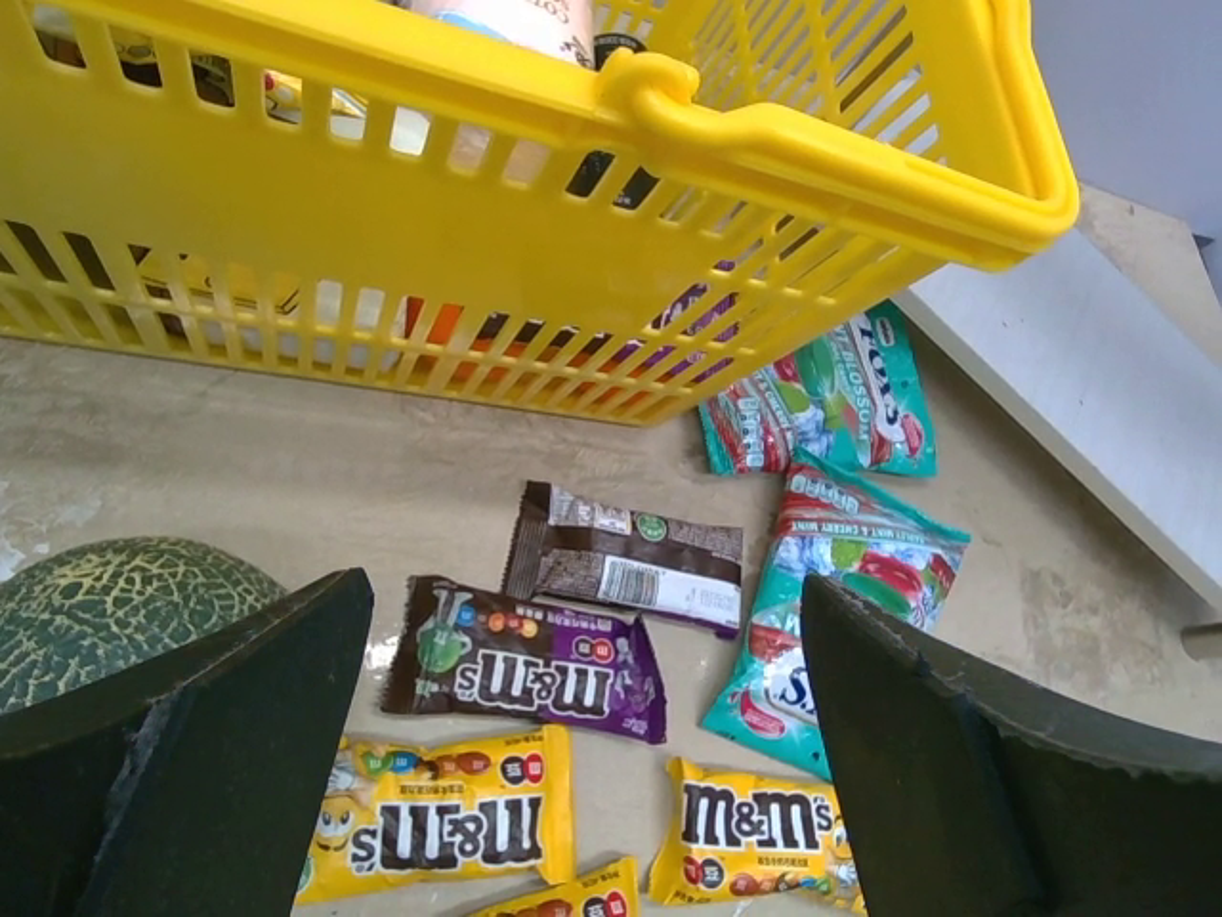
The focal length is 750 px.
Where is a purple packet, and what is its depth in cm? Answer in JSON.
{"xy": [526, 669], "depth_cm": 33.4}
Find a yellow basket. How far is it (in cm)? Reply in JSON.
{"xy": [821, 144], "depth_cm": 18.5}
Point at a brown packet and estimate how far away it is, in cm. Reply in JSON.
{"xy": [621, 562], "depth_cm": 37.1}
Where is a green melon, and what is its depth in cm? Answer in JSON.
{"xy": [115, 612], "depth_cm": 19.9}
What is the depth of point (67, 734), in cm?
7.0
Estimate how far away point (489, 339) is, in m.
0.318
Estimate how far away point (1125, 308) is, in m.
0.558
